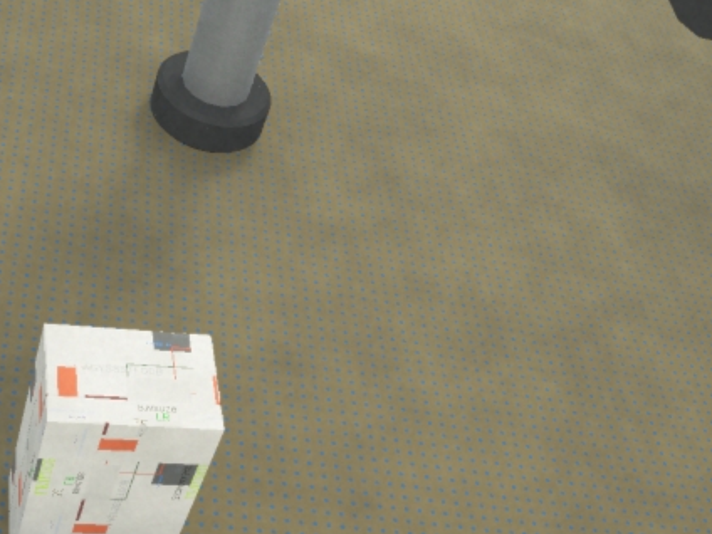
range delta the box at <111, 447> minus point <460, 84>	-0.56 m
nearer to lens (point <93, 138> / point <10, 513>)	point <10, 513>
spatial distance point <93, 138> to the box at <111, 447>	0.40 m
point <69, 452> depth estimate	0.60 m
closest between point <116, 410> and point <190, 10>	point <116, 410>
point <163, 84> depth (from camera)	0.96 m
